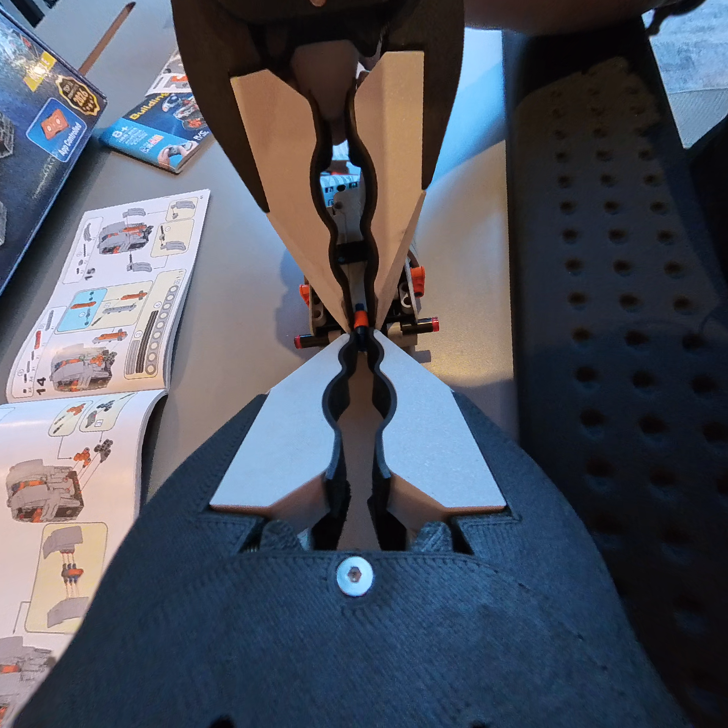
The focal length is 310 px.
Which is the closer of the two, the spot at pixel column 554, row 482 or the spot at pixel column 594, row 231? The spot at pixel column 554, row 482.
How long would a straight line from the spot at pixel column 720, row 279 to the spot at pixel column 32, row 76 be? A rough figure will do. Around 51 cm.
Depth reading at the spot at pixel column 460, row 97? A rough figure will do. Estimated at 26 cm.
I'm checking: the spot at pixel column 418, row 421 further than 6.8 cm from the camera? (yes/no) Yes.
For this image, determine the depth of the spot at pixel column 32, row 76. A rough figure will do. Its depth is about 26 cm.
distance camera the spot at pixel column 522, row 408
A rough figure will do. Close to 16 cm.
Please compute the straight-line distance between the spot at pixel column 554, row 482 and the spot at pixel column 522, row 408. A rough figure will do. ~4 cm
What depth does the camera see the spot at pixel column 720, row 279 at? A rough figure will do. About 15 cm.
